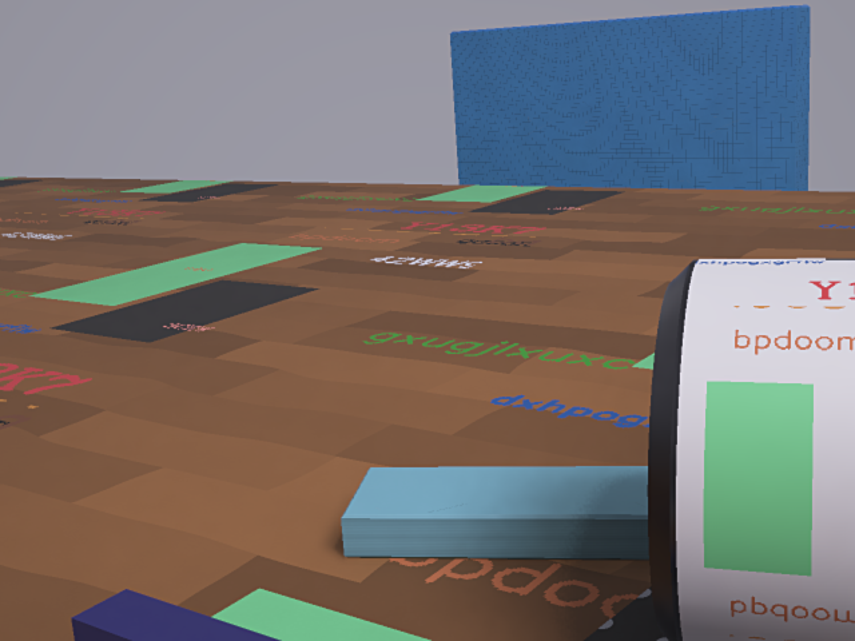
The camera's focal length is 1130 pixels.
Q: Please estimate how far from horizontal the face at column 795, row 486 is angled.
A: 74°.
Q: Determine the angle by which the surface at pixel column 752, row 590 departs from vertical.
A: 14°.
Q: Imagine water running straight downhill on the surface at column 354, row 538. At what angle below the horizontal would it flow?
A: 90°.
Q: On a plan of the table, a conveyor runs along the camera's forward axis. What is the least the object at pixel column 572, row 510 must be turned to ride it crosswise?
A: 9°.
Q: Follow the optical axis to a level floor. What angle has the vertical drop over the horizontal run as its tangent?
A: 14°.
